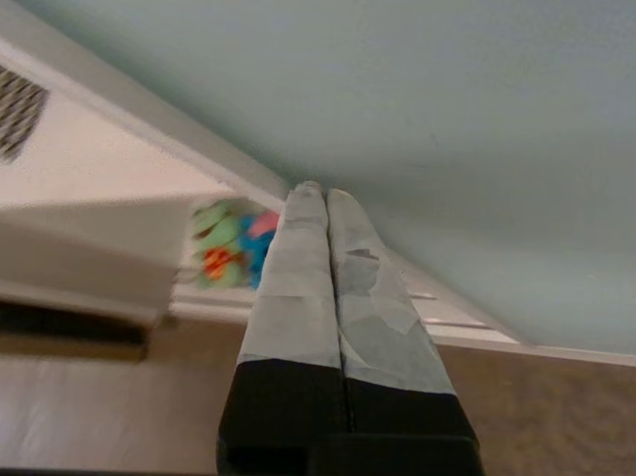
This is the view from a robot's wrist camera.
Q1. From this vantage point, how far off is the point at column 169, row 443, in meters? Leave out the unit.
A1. 1.080

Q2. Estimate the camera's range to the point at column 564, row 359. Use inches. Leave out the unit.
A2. 31.7

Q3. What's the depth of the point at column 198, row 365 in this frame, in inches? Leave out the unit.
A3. 43.3

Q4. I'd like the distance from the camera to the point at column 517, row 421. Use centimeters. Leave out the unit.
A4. 80.9

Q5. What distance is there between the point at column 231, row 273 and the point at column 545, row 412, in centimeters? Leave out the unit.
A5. 59.6

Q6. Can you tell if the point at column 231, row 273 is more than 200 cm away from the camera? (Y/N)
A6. N

